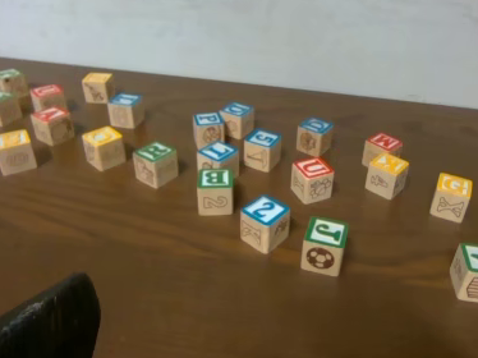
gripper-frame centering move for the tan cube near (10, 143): Left by 27.1 centimetres; down by 8.6 centimetres.
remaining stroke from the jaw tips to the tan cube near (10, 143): 28.2 centimetres.
